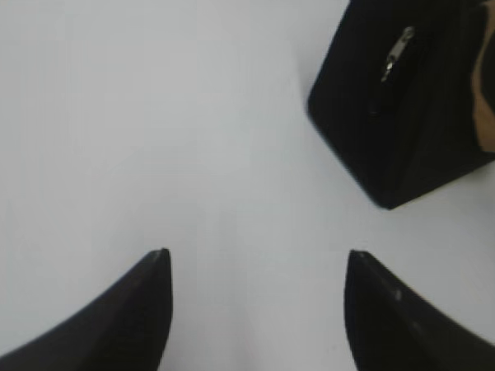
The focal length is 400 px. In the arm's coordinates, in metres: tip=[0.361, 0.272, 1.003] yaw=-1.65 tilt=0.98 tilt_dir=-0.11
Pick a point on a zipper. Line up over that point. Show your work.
Zipper: at (398, 54)
Where the gripper would land: below the picture
Gap right in the picture ≈ 0.105 m
Gap up in the picture ≈ 0.202 m
Picture right, in the arm's axes = (cos(yaw), sin(yaw)) = (cos(-1.65), sin(-1.65)) = (-0.079, -0.997)
Picture up, in the arm's axes = (-sin(yaw), cos(yaw)) = (0.997, -0.079)
Move = gap right × picture right + gap up × picture up = 0.105 × (-0.079, -0.997) + 0.202 × (0.997, -0.079) = (0.193, -0.121) m
Goal = tip + move = (0.361, 0.272) + (0.193, -0.121) = (0.554, 0.151) m
Length of the move = √(0.193² + (-0.121)²) = 0.228 m
Lined up before the move (within 0.02 m)? 0.228 ≥ 0.02, so no
